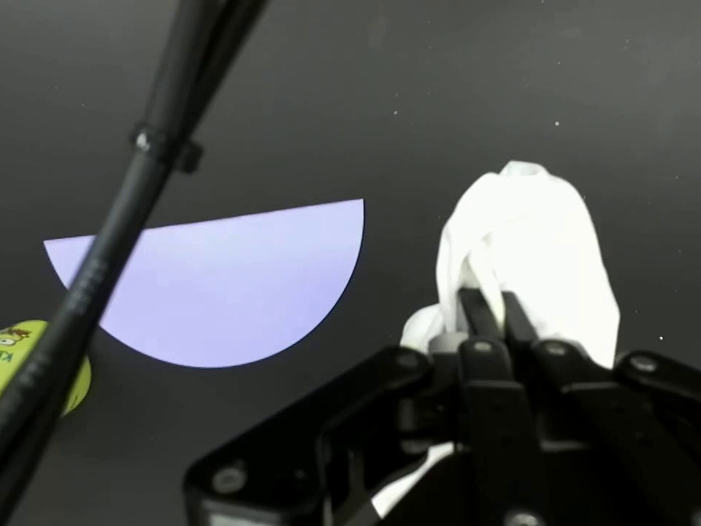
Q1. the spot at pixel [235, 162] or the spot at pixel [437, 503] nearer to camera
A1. The spot at pixel [437, 503].

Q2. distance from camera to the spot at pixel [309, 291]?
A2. 17.3 inches.

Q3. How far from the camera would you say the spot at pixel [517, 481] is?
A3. 3.0 inches.

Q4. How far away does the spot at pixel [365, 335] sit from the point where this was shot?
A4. 17.4 inches.

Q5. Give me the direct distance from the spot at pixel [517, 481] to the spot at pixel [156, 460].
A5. 18.7 inches.

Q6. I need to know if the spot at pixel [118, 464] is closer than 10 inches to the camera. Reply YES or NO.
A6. NO.

